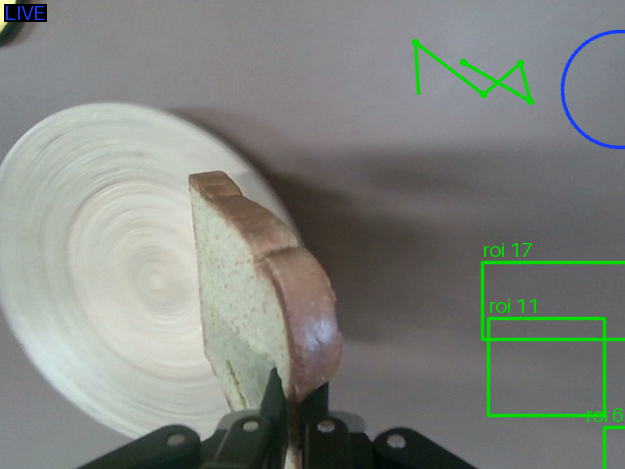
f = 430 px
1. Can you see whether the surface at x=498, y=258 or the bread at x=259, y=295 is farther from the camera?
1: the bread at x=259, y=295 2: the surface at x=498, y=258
2: the surface at x=498, y=258
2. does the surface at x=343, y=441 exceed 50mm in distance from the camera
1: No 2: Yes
2: Yes
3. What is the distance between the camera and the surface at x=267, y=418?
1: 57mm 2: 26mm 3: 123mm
3: 123mm
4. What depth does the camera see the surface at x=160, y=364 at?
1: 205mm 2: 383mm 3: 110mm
2: 383mm
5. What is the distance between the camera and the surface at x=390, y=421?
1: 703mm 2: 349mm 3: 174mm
2: 349mm
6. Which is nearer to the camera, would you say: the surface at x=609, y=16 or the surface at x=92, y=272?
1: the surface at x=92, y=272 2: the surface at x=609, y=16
2: the surface at x=609, y=16
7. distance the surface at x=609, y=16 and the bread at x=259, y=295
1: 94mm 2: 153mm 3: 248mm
3: 248mm
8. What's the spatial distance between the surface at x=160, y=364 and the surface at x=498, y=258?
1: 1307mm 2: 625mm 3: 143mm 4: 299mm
4: 299mm
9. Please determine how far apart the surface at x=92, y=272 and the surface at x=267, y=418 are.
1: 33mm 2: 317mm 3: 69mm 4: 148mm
2: 317mm
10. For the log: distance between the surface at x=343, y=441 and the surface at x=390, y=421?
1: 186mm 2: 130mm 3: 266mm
3: 266mm
